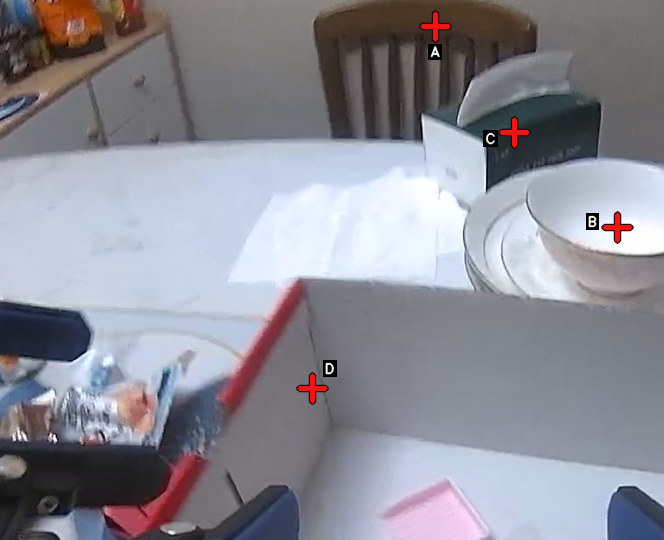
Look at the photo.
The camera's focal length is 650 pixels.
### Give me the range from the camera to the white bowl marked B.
16.1 inches

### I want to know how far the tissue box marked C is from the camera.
20.5 inches

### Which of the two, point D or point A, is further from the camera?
Point A

